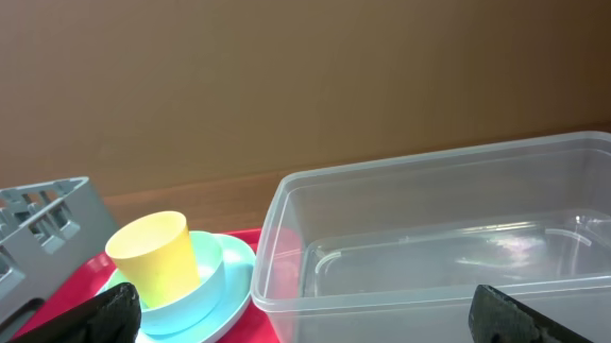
Query: From the camera, how far is the spot at pixel 598,11 (centimeters)?
Result: approximately 50.1 cm
Query: From the camera, how far is the spot at pixel 207,73 (centimeters)?
Result: approximately 57.7 cm
Query: From the camera, how far is the spot at pixel 349,237 (centimeters)?
Result: approximately 40.2 cm
Query: From the camera, how far is the spot at pixel 386,7 (centimeters)?
Result: approximately 51.5 cm
Query: From the camera, how far is the spot at pixel 403,234 (centimeters)?
Result: approximately 39.2 cm
Query: From the camera, how far is the spot at pixel 607,123 (centimeters)?
Result: approximately 56.6 cm
Query: Depth to the spot at pixel 231,257, please. (Unit: centimeters)
Result: approximately 39.3 cm
